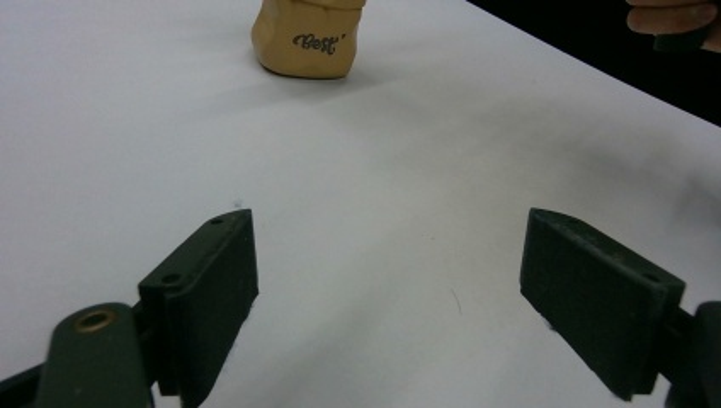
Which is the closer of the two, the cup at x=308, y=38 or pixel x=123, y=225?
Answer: pixel x=123, y=225
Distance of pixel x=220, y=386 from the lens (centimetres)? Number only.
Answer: 13.1
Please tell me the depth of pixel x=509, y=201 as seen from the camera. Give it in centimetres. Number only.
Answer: 24.9
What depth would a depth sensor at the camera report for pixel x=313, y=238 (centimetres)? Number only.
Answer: 18.8
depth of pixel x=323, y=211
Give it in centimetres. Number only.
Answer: 20.2
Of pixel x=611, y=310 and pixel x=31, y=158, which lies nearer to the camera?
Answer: pixel x=611, y=310
